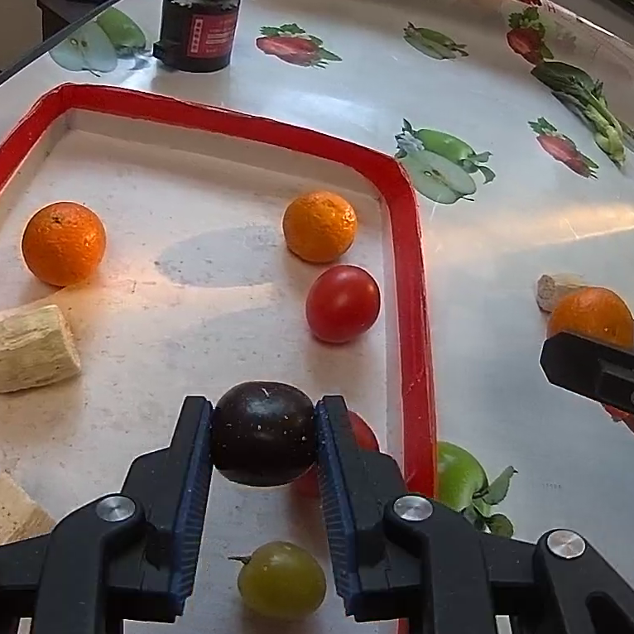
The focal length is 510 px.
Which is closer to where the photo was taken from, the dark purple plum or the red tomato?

dark purple plum

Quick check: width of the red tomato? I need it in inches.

1.3

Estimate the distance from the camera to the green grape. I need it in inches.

5.3

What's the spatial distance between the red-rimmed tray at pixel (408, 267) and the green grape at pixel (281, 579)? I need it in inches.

6.0

